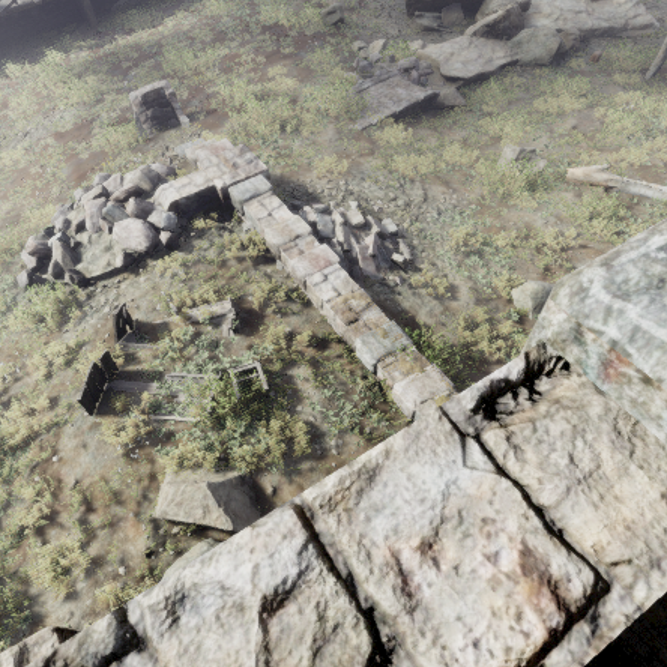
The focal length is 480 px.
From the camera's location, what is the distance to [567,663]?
980 millimetres

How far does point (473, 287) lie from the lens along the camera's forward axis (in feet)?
36.4

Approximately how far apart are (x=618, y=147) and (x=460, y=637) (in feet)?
54.0

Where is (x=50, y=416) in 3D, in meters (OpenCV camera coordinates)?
(-5.19, 1.54, 8.50)

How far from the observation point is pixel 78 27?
24.4 meters

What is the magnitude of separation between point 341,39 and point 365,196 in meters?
11.0

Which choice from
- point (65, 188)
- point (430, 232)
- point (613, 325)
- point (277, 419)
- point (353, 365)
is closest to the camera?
point (613, 325)

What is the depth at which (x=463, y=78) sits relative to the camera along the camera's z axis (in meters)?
17.6

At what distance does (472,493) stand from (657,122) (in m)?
18.0

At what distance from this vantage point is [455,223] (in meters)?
12.6

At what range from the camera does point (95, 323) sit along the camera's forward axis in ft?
32.6

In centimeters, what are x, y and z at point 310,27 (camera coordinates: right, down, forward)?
(-102, -1254, 2053)

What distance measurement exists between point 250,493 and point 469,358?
16.6 ft

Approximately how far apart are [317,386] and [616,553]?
301 inches

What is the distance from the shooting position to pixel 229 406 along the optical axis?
8.28m

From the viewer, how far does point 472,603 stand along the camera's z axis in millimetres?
1040

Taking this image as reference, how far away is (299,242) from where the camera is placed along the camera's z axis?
33.5 feet

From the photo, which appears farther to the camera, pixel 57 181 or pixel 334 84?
pixel 334 84

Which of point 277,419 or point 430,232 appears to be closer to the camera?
point 277,419

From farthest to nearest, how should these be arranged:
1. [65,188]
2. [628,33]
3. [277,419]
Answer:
[628,33]
[65,188]
[277,419]

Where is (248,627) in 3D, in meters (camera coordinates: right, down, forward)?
(-0.19, 0.64, 1.00)

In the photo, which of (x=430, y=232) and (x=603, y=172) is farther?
(x=603, y=172)

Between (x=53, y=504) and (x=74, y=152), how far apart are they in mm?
12458
